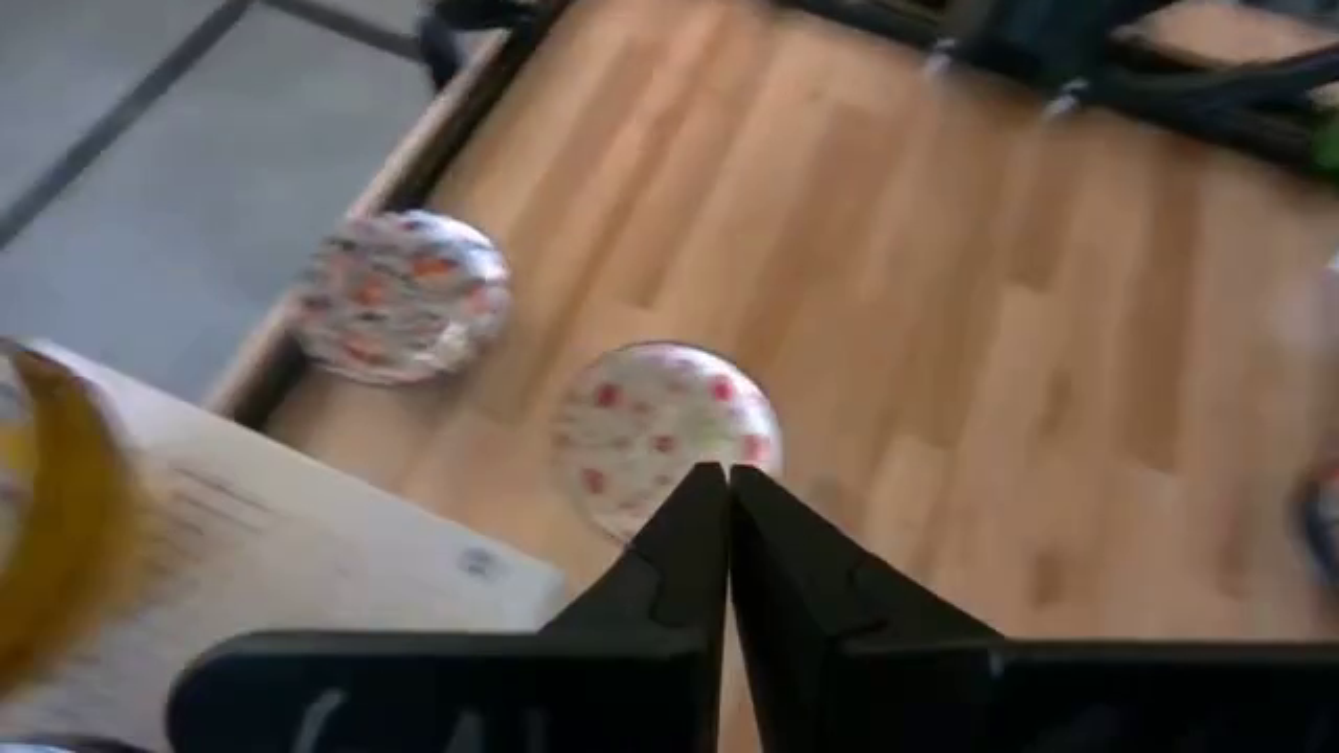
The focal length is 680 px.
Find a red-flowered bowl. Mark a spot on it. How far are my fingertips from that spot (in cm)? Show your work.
Where the fingertips would meet: at (737, 500), depth ~ 11.0 cm
Red-flowered bowl: at (662, 411), depth ~ 41.8 cm
Forward = object depth - fingertip depth = 41.8 - 11.0 = 30.8 cm
Right of the fingertips ~ -1.8 cm
Down from the fingertips ~ -0.1 cm
Distance = sqrt(forward**2 + right**2 + down**2) = sqrt(30.8**2 + (-1.8)**2 + (-0.1)**2) = 30.9 cm
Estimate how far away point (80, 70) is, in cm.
163.8
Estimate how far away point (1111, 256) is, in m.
0.51
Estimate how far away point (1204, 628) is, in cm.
39.6
